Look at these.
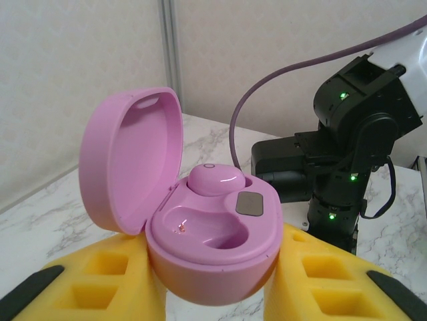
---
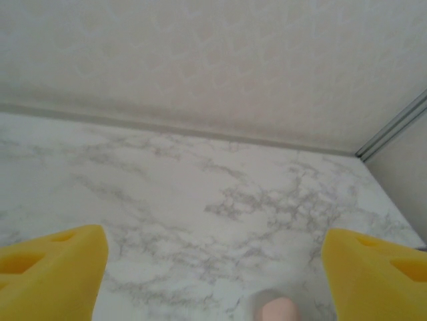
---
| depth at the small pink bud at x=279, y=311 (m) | 0.327 |
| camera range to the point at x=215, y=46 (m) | 0.425 |
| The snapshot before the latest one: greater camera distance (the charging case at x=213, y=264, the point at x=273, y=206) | point at x=273, y=206 |
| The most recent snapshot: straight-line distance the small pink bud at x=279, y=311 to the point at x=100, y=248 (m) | 0.312 |
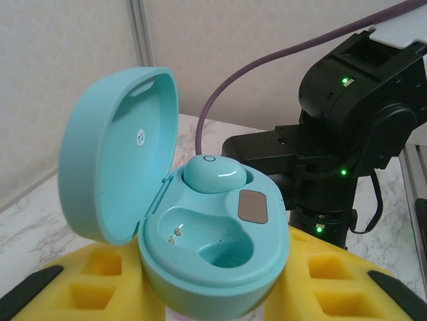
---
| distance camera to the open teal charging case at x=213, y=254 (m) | 0.077 |
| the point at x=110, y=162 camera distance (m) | 0.081 |
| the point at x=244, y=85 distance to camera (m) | 0.734 |
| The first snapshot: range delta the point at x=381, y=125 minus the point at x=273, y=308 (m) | 0.142 |
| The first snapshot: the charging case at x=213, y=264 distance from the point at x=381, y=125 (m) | 0.210 |
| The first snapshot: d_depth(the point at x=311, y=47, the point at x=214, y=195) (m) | 0.546 |
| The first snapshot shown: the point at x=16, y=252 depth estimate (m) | 0.423 |
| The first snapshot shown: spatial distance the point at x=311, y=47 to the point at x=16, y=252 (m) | 0.740 |
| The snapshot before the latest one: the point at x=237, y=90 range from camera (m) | 0.511 |
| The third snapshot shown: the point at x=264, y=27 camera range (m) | 0.628 |
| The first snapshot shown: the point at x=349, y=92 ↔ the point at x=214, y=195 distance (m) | 0.201 |
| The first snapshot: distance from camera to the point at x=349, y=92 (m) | 0.232 |
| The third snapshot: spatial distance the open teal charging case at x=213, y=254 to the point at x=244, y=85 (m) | 0.703 |
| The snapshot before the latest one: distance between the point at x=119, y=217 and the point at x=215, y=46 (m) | 0.302 |
